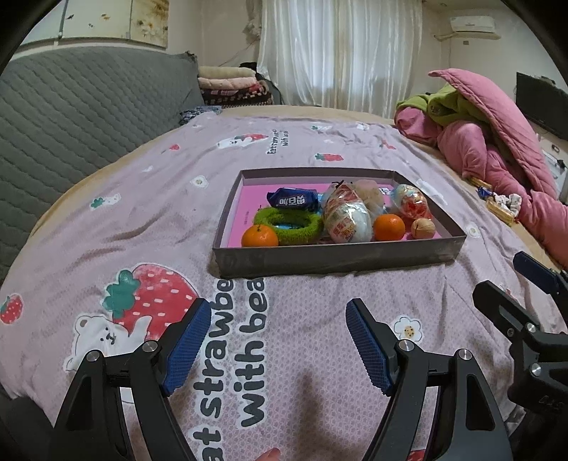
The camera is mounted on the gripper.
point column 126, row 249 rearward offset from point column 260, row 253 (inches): 1.9
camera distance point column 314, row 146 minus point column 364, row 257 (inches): 14.0
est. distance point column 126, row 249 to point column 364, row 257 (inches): 11.9
